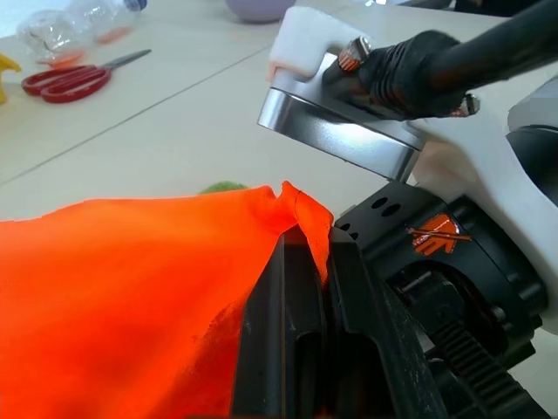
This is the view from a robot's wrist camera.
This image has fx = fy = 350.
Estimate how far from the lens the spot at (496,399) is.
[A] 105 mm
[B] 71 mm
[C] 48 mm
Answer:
B
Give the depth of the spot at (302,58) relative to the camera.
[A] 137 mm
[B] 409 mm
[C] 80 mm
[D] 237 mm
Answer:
C
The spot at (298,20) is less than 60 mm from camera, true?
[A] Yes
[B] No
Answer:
B
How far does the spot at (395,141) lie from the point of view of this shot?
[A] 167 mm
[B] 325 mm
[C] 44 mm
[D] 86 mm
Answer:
D
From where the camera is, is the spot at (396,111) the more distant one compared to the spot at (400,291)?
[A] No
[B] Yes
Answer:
A
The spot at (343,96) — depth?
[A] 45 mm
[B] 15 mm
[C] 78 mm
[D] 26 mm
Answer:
C
